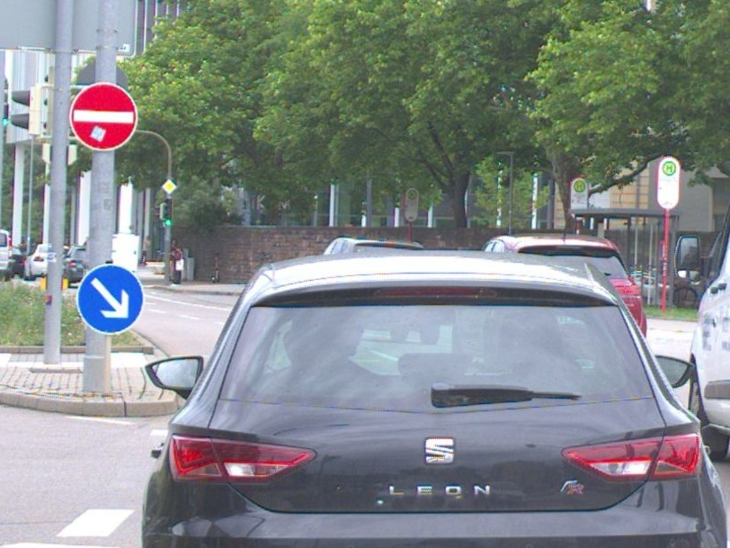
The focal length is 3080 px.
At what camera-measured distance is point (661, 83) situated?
258ft

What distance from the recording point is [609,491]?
8.15 meters

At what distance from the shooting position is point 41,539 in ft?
52.2

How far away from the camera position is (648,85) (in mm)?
78408

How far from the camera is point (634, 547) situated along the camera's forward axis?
819 centimetres

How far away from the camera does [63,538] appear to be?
16.0 meters

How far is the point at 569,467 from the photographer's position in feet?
27.0

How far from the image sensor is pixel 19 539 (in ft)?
51.8

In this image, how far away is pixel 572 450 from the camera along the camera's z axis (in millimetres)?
8233
